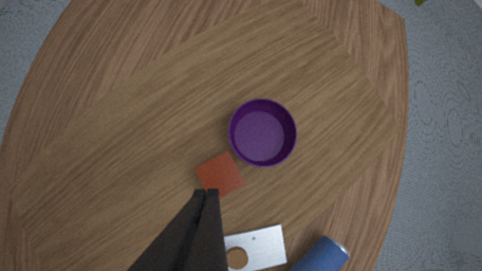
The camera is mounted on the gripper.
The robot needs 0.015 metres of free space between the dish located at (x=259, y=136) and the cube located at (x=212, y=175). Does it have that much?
no

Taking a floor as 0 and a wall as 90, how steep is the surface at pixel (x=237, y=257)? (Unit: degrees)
0°

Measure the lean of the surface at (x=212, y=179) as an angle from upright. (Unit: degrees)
90°

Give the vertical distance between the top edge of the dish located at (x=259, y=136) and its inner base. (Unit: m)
0.028 metres

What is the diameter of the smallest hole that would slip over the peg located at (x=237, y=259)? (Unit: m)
0.029 metres

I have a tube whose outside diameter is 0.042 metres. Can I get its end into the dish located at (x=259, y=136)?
yes

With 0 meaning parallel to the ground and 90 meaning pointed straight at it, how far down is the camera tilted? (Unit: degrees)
78°

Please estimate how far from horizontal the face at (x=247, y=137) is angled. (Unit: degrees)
0°

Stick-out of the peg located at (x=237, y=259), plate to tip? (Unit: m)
0.013 metres

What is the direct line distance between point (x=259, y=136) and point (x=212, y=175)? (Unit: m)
0.092 metres

